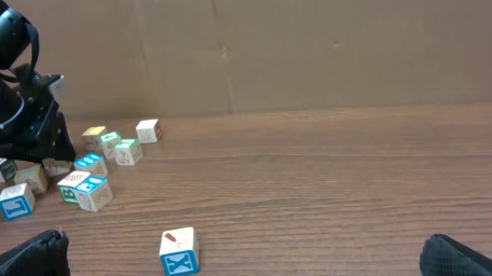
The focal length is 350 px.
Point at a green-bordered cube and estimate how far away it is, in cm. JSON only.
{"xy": [77, 177], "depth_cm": 45.4}
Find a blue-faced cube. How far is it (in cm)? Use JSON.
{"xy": [16, 198], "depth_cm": 43.2}
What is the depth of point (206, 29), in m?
0.60
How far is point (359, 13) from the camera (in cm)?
54.8
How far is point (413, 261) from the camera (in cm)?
30.5
